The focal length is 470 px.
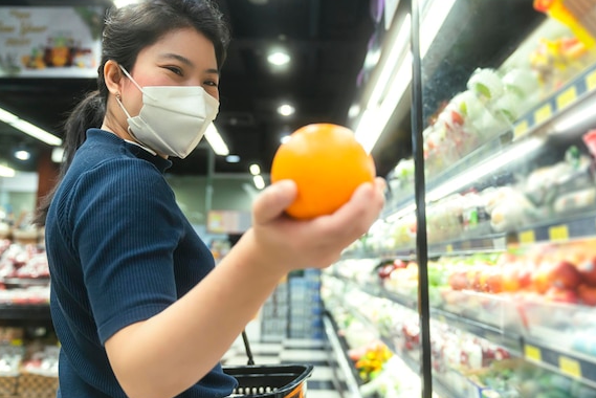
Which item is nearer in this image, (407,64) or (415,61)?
(415,61)

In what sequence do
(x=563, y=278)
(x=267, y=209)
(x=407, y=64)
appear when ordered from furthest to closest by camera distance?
1. (x=407, y=64)
2. (x=563, y=278)
3. (x=267, y=209)

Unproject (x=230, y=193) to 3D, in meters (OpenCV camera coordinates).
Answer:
(-1.97, -0.17, 13.79)

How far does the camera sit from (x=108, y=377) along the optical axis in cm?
78

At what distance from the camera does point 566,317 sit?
3.16ft

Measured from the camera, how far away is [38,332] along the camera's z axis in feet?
11.5

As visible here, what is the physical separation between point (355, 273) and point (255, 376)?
10.9 ft

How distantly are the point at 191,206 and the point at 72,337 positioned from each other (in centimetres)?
1267

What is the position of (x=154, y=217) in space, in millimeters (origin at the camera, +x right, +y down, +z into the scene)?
(-200, 25, 654)

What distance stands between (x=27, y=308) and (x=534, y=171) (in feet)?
11.2

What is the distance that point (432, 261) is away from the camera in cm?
252

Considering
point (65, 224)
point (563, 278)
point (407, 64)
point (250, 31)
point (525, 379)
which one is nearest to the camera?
point (65, 224)

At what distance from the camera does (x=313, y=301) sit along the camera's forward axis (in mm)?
9227

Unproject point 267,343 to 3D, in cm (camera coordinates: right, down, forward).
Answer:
(-55, 263, 857)

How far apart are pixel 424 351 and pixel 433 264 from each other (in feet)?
2.32

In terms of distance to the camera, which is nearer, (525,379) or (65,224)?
(65,224)

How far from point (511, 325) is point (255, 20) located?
221 inches

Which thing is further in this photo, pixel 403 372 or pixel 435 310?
pixel 403 372

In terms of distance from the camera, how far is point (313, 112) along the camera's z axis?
9.73 m

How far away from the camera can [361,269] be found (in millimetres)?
4506

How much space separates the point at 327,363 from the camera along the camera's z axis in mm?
6388

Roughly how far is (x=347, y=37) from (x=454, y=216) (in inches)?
204

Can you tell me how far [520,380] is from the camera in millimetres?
1243
